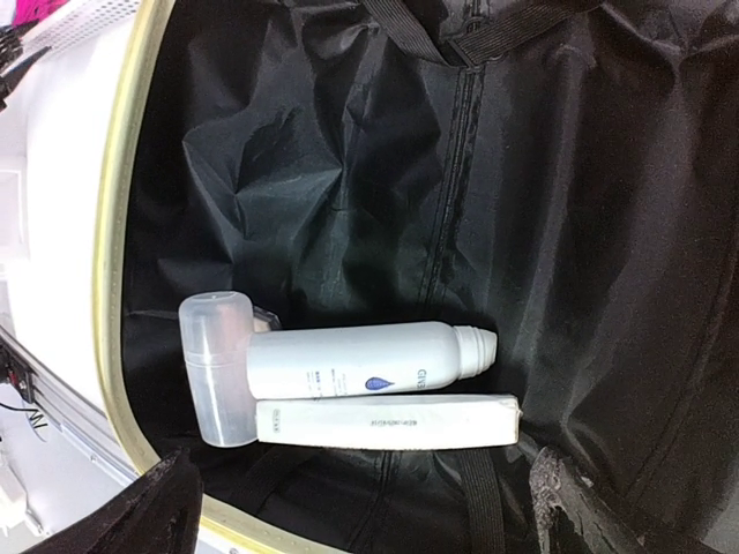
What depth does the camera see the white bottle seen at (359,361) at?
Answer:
Its depth is about 23.2 cm.
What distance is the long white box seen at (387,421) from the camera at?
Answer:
I'd estimate 22.2 cm.
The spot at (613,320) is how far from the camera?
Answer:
Around 20.6 cm.
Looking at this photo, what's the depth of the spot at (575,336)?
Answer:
Its depth is about 22.0 cm.
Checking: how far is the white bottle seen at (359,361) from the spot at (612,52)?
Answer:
It comes to 25.6 cm.
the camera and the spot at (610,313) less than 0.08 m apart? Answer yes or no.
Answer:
No.
